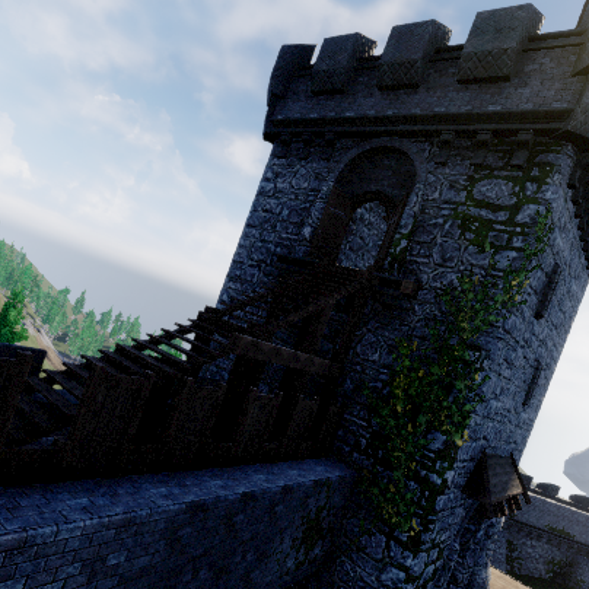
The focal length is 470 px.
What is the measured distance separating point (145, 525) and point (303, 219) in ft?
40.4

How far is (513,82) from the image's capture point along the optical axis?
44.5 feet

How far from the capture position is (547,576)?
43.9 m

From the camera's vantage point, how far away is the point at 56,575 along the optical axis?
4965mm

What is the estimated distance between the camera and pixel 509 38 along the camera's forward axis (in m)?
13.4

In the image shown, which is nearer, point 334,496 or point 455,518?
point 334,496

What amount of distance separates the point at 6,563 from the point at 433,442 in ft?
34.1

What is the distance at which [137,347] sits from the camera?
9.32 meters

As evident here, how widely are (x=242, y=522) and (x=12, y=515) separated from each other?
4631 mm

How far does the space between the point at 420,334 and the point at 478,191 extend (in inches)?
164

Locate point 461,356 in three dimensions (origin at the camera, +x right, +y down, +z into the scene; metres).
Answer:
(4.21, 1.66, 12.58)

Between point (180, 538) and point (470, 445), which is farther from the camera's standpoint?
point (470, 445)

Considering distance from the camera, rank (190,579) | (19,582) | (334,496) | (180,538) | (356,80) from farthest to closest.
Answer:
(356,80), (334,496), (190,579), (180,538), (19,582)

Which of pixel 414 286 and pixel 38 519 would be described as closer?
pixel 38 519

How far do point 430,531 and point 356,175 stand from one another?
11130 millimetres

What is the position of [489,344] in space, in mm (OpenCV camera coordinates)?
(4837, 1347, 12497)

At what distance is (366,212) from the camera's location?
21.6 meters

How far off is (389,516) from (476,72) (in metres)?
12.2

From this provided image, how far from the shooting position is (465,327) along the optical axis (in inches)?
503

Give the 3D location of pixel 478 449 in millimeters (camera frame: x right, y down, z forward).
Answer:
(5179, 4503, 13801)

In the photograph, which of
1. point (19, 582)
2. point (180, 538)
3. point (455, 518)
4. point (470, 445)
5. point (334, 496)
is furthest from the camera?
point (455, 518)

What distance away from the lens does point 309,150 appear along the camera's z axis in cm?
1736

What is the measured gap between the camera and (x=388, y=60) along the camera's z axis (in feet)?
50.3
